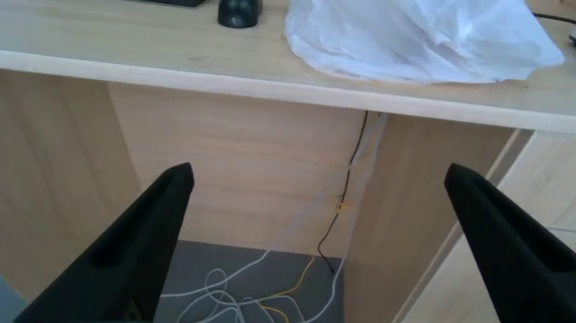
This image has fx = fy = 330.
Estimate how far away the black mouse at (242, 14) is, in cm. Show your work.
Actual size ≈ 5.3 cm
Endpoints: (219, 14), (259, 14)
Apparent size = 259 - 219 = 40 px
Depth = focal length × actual size / apparent size = 330 × 5.3 / 40 = 43.7 cm
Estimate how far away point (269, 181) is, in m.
1.02
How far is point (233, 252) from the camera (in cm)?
121.9
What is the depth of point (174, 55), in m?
0.34
